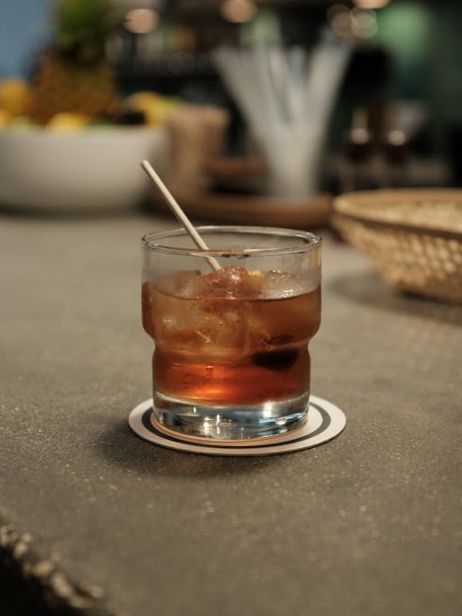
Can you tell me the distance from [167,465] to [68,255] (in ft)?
2.58

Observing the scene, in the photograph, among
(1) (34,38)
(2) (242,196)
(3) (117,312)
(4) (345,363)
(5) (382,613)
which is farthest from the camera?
(1) (34,38)

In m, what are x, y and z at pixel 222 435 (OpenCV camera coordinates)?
(-0.01, 0.08, 0.56)

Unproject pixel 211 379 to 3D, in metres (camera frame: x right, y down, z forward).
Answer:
(-0.01, 0.04, 0.56)

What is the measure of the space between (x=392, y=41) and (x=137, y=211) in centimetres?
348

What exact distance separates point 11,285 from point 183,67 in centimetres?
443

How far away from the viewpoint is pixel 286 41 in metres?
4.95

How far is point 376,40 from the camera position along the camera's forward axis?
16.0ft

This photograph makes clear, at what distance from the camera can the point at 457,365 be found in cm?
75

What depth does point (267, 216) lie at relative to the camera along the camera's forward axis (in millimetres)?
1430

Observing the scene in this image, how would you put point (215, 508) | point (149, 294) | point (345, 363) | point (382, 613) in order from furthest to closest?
1. point (345, 363)
2. point (149, 294)
3. point (215, 508)
4. point (382, 613)

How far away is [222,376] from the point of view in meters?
0.56

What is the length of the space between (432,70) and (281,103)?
11.4ft

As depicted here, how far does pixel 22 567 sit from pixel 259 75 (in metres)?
1.14

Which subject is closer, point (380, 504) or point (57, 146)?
point (380, 504)

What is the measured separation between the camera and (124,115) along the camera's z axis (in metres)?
1.66

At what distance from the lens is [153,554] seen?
420 millimetres

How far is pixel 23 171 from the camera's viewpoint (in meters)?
1.61

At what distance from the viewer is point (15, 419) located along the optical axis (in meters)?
0.61

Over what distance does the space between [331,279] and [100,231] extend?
531mm

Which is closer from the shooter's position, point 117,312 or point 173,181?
point 117,312

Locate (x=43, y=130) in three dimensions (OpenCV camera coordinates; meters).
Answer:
(-0.33, -0.31, 1.67)

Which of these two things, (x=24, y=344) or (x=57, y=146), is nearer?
(x=24, y=344)
